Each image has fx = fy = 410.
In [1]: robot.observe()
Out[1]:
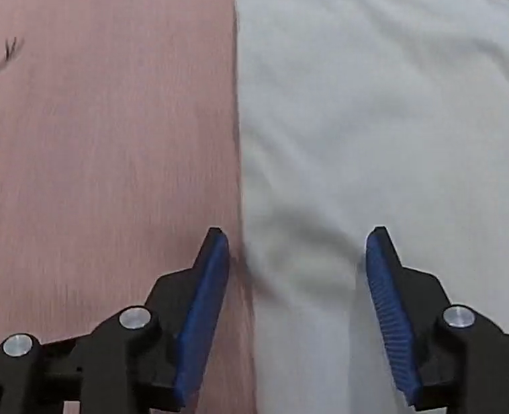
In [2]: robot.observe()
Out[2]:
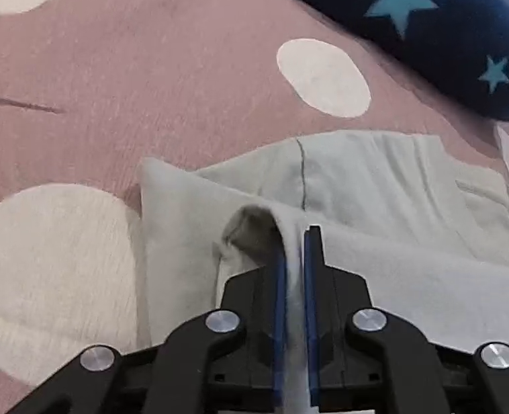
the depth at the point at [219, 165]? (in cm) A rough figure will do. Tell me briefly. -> The depth is 17 cm.
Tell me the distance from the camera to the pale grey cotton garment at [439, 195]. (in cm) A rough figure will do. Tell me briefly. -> It's roughly 22 cm from the lens.
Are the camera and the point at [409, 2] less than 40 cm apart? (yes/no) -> yes
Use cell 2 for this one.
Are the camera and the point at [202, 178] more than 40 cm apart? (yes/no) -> no
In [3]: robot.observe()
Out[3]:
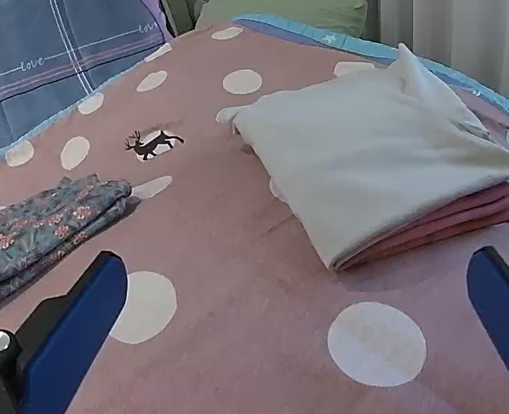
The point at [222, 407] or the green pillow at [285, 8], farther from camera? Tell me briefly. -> The more distant is the green pillow at [285, 8].
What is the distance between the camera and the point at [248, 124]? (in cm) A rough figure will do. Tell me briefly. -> Its depth is about 42 cm.
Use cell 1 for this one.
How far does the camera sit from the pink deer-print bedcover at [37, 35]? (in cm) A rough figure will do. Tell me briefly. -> About 16 cm from the camera.
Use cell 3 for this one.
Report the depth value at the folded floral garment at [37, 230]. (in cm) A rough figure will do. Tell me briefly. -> That's 40 cm.
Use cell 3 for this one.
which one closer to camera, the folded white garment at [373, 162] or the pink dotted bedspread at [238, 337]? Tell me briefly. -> The pink dotted bedspread is in front.
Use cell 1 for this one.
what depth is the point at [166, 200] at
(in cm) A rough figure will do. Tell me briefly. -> That's 13 cm.
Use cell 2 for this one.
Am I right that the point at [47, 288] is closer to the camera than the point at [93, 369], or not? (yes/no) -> no
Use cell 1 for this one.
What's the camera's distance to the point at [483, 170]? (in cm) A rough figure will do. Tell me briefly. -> 15 cm.
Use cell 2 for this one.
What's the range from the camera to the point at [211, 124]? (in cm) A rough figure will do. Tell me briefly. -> It's about 18 cm away.
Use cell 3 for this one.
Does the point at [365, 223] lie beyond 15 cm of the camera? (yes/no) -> yes
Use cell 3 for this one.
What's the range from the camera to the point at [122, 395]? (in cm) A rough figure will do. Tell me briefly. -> About 27 cm.
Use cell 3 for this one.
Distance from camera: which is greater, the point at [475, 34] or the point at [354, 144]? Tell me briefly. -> The point at [475, 34] is further.
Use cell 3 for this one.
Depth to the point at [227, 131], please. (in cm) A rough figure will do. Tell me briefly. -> Looks like 58 cm.
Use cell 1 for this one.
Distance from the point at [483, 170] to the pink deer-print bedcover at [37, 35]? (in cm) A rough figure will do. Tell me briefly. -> They're about 21 cm apart.
